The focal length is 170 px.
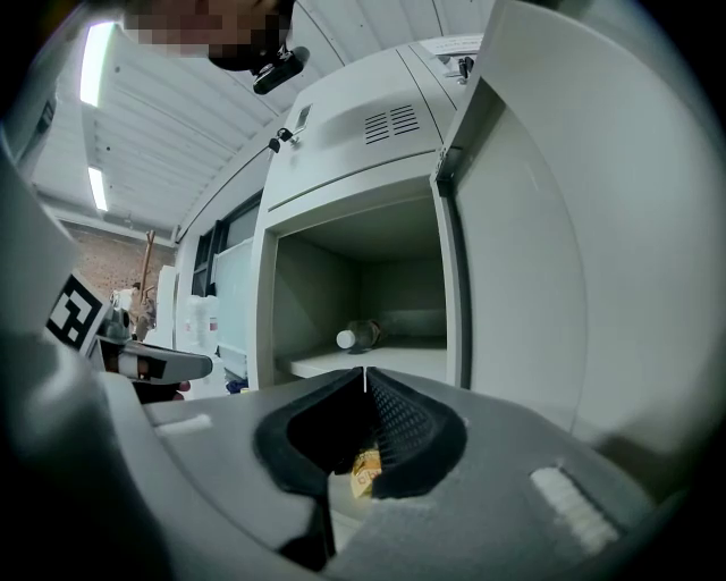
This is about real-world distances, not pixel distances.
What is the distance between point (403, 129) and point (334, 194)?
112 mm

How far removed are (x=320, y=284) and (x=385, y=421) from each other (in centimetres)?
34.8

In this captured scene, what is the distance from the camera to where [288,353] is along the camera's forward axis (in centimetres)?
29.5

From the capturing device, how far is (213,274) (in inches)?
78.06

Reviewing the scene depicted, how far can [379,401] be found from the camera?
3.39 inches

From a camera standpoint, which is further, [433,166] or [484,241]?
[433,166]

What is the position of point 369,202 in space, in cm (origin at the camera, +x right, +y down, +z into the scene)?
(0.6, -9.2, 17.8)

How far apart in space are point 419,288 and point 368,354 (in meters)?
0.286

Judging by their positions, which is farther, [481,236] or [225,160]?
[225,160]

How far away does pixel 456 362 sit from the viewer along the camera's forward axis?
110 mm

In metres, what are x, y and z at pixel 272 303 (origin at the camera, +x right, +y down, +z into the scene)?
(-0.136, 0.027, 0.239)

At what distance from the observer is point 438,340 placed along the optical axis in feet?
1.322

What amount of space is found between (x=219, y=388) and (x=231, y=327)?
0.799 m

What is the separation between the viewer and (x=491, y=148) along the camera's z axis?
76 mm

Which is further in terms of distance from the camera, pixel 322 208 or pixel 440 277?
pixel 440 277

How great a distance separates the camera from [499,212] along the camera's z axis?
0.083m

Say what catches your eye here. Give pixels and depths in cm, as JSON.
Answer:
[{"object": "plastic bottle", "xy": [357, 335], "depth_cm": 32.3}, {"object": "locker", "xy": [351, 149], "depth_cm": 18.1}]

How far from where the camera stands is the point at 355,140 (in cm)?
18.0
